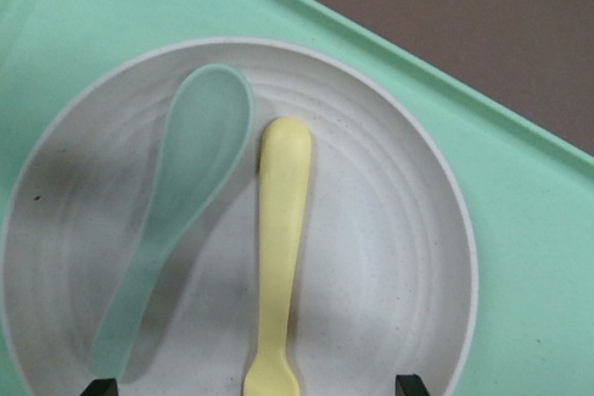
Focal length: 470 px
finger alignment to the spoon ... left by 23 millimetres / up by 101 millimetres
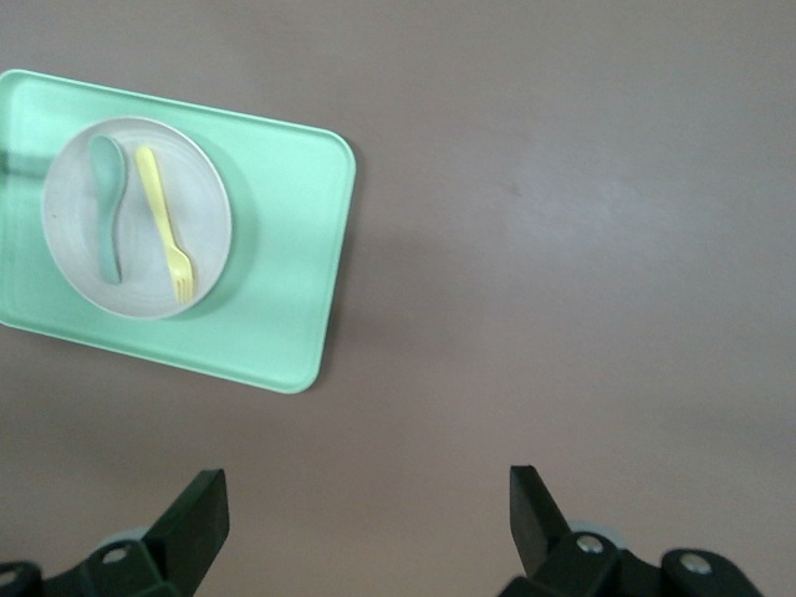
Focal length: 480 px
finger alignment to the plate at pixel x=197, y=202 ... left by 190 millimetres / up by 121 millimetres
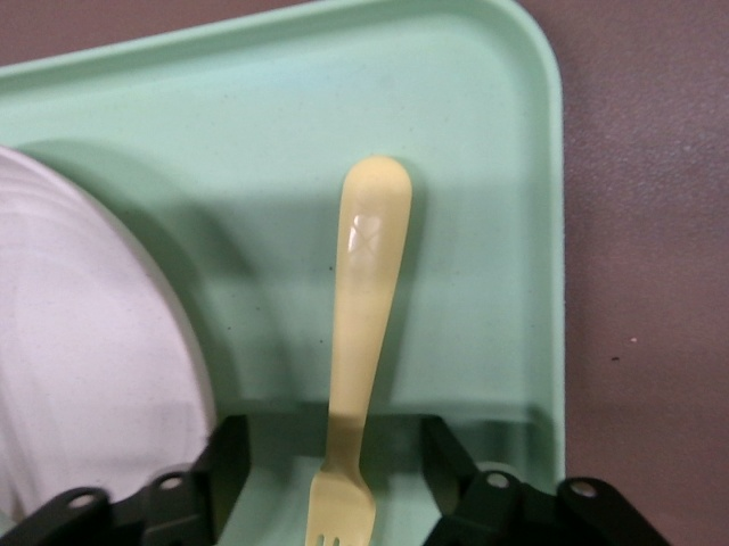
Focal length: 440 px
finger alignment to the fork ... right by 14 millimetres / up by 88 millimetres
